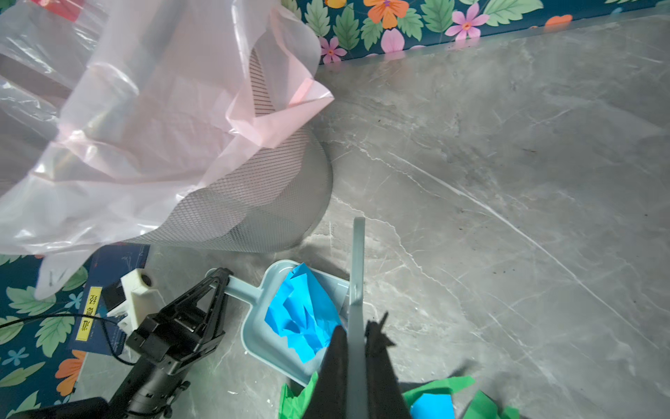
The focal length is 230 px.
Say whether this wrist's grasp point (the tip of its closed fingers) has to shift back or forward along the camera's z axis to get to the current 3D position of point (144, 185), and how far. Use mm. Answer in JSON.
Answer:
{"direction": "forward", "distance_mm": 41}

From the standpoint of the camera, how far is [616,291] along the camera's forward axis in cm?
24.5

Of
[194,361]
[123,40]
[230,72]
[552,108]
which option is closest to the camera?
[123,40]

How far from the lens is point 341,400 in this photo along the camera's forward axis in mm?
60

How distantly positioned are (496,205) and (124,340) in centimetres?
66.6

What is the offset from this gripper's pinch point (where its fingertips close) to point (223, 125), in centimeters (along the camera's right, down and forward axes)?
(-8.4, -9.8, 6.1)

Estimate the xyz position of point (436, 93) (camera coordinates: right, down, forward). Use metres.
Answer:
(0.138, -0.164, 0.376)

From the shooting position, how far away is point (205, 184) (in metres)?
0.159

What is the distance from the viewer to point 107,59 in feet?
0.355

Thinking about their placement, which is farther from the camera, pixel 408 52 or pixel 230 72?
pixel 408 52

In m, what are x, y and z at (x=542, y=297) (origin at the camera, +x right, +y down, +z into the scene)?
(0.215, 0.100, 0.263)

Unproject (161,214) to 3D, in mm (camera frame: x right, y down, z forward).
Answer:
(-125, 7, 154)

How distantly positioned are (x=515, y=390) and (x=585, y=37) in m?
0.442

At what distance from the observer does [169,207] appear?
153 millimetres

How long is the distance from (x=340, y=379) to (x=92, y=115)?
0.153m

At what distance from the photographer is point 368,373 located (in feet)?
0.229

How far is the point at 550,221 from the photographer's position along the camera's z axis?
0.281 m

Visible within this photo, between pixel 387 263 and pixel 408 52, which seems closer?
pixel 387 263

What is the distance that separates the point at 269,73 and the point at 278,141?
0.146 ft

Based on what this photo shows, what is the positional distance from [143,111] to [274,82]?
0.080 metres

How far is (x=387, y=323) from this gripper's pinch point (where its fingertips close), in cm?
23.6

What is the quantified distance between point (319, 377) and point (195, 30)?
16.9cm

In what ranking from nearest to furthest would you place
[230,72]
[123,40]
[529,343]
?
[123,40] → [230,72] → [529,343]

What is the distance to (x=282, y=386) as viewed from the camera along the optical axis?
32.1 centimetres

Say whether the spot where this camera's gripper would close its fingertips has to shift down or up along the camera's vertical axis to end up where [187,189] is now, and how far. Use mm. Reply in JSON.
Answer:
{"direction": "up", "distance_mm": 59}

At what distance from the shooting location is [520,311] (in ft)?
0.871

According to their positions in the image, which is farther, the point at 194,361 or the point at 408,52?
the point at 408,52
